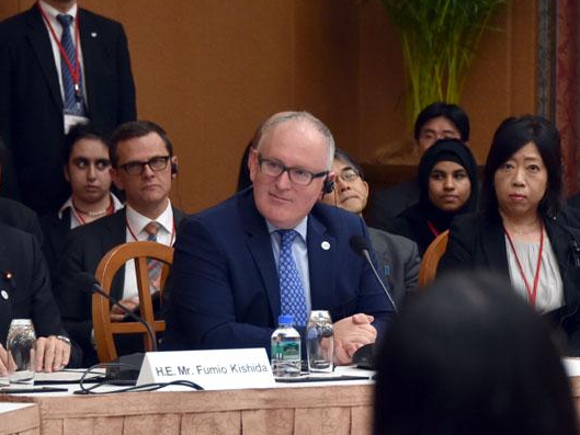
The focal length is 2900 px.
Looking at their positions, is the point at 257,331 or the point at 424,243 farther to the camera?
the point at 424,243

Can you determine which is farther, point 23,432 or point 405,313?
point 23,432

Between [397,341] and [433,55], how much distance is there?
12.4 metres

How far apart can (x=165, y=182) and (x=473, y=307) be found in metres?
8.04

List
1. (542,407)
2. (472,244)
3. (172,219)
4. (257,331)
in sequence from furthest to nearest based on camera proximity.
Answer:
(172,219) > (472,244) > (257,331) > (542,407)

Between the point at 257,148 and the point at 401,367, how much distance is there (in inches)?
205

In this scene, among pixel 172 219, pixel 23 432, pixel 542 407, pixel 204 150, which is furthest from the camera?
pixel 204 150

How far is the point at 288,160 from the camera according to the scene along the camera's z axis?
732cm

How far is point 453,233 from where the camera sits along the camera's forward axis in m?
8.86

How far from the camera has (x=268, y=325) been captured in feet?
24.4

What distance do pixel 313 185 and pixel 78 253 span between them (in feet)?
8.94

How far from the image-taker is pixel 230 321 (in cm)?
727

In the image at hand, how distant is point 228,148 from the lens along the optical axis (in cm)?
1451

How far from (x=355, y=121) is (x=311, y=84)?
0.82 metres

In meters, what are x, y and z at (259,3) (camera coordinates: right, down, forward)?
(-0.16, -1.08, 14.76)

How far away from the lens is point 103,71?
11.9 metres

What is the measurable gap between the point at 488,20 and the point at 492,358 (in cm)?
1312

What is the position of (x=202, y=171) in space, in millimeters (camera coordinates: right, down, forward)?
(-428, -224, 14190)

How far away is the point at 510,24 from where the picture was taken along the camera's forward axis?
15.6 m

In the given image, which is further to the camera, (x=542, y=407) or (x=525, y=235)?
(x=525, y=235)

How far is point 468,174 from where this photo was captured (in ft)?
36.3

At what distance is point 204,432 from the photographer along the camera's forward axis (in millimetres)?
5931

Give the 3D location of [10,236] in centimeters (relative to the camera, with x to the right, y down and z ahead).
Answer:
(-75, 5, 786)
